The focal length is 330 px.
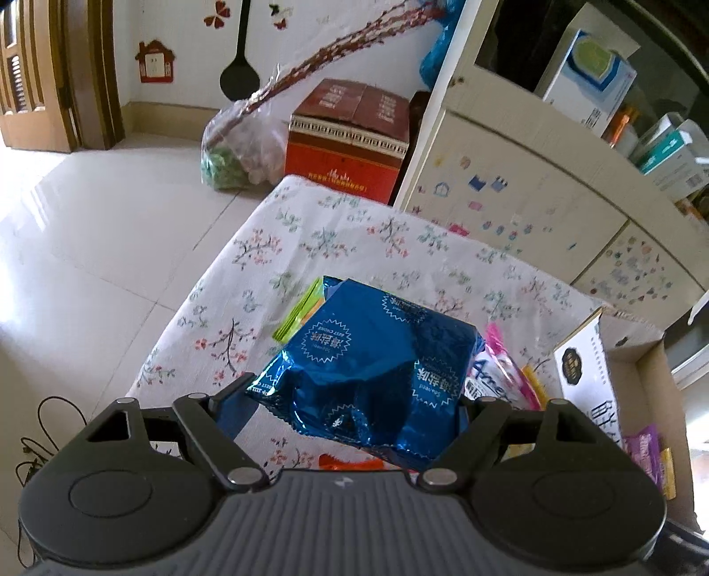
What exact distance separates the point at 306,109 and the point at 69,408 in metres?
0.653

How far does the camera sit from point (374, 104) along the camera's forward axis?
54.8 cm

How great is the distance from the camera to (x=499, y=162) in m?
0.296

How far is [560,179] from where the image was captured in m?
0.282

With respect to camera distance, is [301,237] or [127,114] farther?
[127,114]

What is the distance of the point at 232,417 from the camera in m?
0.110

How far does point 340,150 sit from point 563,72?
37.9 cm

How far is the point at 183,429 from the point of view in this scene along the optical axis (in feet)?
0.257

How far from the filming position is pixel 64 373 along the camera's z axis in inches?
16.72

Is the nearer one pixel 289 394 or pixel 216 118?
pixel 289 394

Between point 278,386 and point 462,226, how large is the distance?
1.082ft

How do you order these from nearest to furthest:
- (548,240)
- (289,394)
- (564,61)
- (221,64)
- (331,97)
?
1. (289,394)
2. (564,61)
3. (548,240)
4. (331,97)
5. (221,64)

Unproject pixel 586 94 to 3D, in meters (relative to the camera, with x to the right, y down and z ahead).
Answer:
(0.244, -0.212, 0.213)

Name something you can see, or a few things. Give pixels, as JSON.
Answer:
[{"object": "blue snack bag", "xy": [372, 367]}, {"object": "cardboard box", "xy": [638, 385]}]

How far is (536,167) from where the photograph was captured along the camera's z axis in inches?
11.17

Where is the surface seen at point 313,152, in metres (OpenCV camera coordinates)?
(-0.053, -0.262, 0.527)

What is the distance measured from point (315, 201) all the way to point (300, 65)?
44.2cm

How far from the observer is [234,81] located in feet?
2.321
